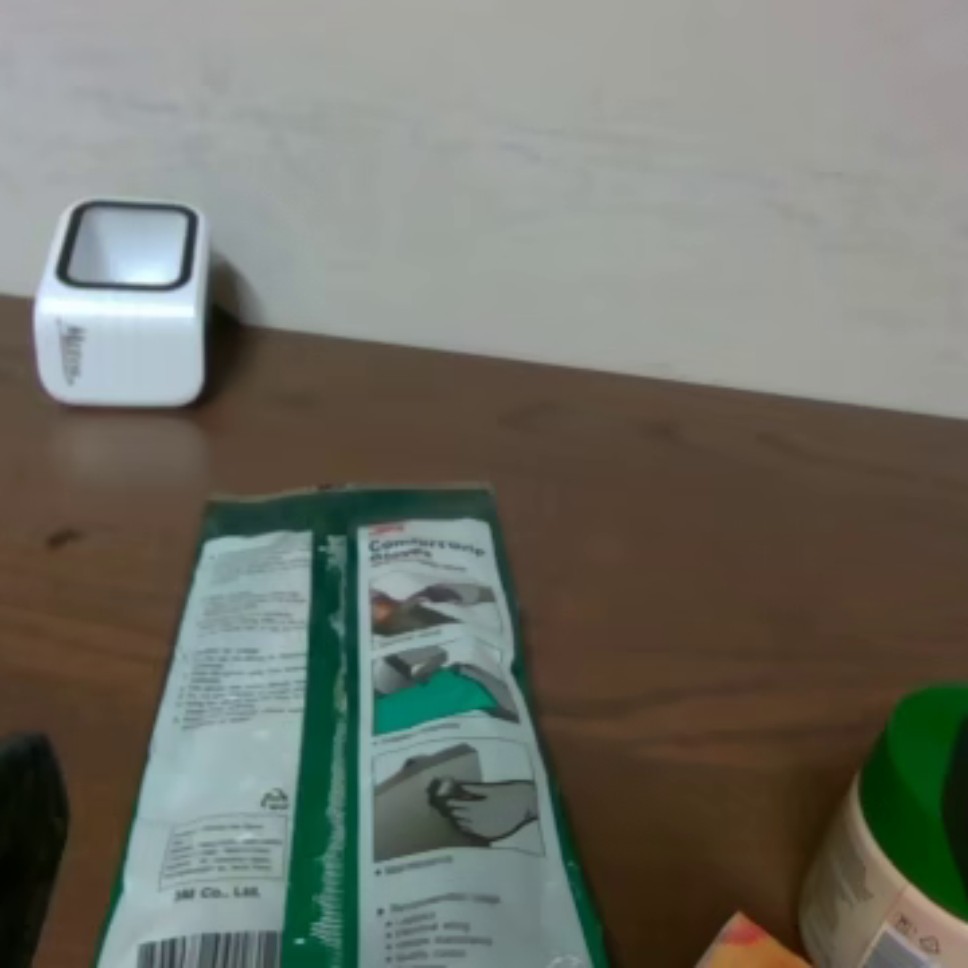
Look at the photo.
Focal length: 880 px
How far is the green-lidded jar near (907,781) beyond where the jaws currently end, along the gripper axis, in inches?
Looks like 3.8 inches.
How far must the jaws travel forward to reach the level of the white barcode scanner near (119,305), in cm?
Close to 39.7 centimetres.
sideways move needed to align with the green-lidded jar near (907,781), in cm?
It's 10.4 centimetres to the right.
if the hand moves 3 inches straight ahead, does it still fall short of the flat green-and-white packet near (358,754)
yes
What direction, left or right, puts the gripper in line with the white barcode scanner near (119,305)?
Easy: left.
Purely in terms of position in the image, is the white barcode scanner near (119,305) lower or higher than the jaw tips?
In the image, the white barcode scanner near (119,305) appears higher than the jaw tips.
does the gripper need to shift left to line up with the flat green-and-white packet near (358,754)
yes
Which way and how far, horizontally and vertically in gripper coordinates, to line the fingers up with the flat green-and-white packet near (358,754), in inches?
The gripper should go 1.7 inches to the left and 4.9 inches down.
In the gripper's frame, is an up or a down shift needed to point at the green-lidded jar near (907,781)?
In the gripper's own frame, the vertical direction toward the green-lidded jar near (907,781) is down.
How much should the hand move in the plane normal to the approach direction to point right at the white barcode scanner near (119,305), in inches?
To line the gripper up with the white barcode scanner near (119,305) in its own frame, it should move 8.0 inches to the left and 1.5 inches down.
